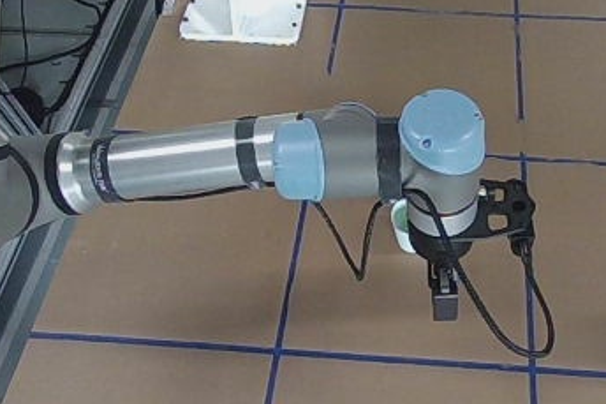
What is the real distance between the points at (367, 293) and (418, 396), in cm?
18.6
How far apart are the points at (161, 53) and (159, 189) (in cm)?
75.6
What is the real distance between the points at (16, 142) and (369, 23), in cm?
86.7
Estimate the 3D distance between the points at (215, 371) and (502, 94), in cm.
75.3
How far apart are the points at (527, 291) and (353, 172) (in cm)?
59.2
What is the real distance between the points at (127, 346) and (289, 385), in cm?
27.0
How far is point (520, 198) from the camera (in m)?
0.70
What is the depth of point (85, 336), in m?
1.04
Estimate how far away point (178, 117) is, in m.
1.29
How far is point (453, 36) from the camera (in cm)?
142.4
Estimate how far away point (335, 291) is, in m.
1.08
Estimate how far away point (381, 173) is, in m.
0.58
